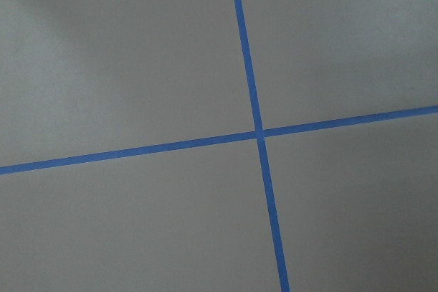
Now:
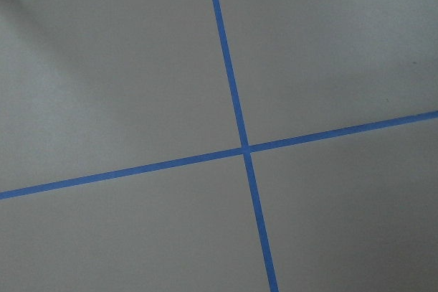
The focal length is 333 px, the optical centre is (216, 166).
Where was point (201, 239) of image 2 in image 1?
[208, 227]
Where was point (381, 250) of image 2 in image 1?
[398, 247]
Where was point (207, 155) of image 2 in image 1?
[218, 138]
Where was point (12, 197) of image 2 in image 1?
[5, 174]
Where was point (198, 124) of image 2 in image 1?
[210, 104]
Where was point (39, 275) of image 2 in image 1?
[33, 259]
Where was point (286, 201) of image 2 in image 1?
[300, 190]
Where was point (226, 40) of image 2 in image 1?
[242, 15]
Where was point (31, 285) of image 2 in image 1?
[23, 268]
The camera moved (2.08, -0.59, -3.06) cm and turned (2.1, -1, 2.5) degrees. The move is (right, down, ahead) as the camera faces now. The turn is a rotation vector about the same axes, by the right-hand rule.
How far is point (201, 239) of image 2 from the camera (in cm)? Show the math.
Match in image 1: (208, 227)
Lens distortion: small
Corrected for the turn = (208, 227) rotated by (-2.1, 1, -2.5) degrees = (217, 240)
Shift in x = 217 − 201 = 16 px
Pixels from centre = 217 − 216 = 1 px
Depth = (focal length × move right − pixels from centre × move ahead) ÷ shift = (333 × 2.08 − 1 × (-3.06)) ÷ 16 = (692.64 − (-3.06)) ÷ 16 = 695.7 ÷ 16 = 43.5 cm
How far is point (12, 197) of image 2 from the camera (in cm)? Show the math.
Match in image 1: (5, 174)
Lens distortion: small
Corrected for the turn = (5, 174) rotated by (-2.1, 1, -2.5) degrees = (13, 195)
Shift in y = 195 − 197 = -2 px, too small to triangulate
Depth by eye ≈ 46.7 cm
